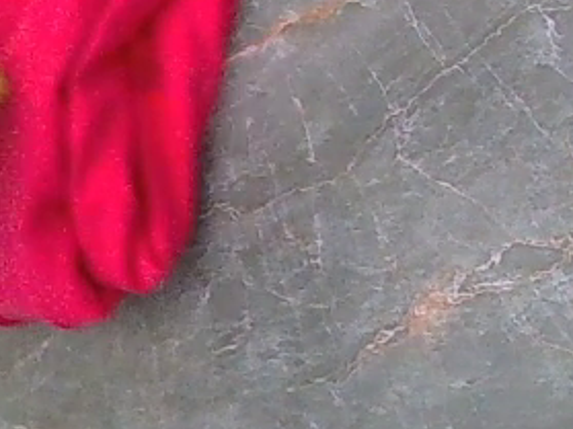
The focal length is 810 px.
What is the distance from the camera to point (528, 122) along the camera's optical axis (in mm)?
207

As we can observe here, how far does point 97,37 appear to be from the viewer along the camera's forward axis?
25.0 cm

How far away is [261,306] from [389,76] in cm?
8.1

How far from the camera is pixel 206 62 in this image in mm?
267

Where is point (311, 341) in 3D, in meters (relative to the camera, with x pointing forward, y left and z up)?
(0.241, -0.008, -0.038)

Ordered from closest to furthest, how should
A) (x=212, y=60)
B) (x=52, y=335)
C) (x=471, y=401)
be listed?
(x=471, y=401) < (x=212, y=60) < (x=52, y=335)

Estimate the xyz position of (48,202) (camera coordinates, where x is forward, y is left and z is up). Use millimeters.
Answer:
(252, 73, 4)

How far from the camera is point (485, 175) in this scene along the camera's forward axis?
213 millimetres

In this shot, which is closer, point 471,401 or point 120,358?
point 471,401

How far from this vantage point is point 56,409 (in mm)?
307

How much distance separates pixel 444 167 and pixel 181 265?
101mm

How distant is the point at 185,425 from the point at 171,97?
108mm

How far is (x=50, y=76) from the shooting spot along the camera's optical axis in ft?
0.805

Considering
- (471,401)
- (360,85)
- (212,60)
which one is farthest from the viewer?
(212,60)

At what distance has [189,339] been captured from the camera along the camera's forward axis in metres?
0.270

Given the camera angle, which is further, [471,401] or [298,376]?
[298,376]

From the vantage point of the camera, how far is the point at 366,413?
228mm

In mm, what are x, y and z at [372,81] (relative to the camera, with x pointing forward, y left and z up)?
(237, -26, 40)

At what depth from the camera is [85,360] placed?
300 mm

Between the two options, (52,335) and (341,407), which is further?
(52,335)

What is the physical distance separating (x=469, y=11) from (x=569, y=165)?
0.053 metres

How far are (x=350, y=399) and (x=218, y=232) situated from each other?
0.235 ft

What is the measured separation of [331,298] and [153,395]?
0.261ft
